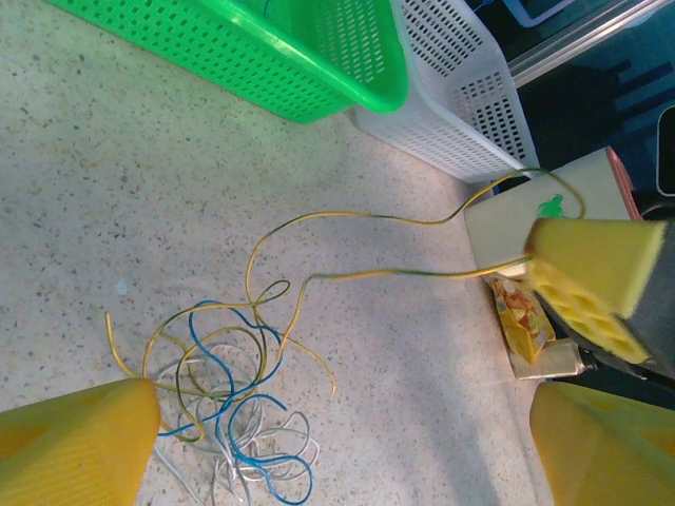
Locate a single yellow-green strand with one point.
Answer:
(401, 272)

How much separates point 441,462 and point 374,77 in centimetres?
37.7

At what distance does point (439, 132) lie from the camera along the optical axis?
455 mm

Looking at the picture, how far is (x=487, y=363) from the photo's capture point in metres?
0.532

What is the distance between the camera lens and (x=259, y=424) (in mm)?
272

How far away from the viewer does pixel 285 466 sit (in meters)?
0.278

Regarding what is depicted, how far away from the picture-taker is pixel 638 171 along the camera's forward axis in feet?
2.154

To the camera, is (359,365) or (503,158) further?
(503,158)

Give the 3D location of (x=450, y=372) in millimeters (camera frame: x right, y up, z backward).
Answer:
(128, -136, -463)

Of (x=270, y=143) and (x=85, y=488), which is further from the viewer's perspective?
(x=270, y=143)

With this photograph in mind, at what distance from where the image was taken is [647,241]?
0.133 metres

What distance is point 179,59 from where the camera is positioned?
0.298m

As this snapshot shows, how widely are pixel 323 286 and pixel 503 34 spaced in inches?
24.56

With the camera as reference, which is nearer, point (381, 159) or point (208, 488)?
point (208, 488)

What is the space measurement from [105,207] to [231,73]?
139 millimetres

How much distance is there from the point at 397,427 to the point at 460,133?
0.305 m

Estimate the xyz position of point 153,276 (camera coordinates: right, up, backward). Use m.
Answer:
(-0.114, -0.015, -0.253)

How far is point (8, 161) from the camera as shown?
0.707 feet
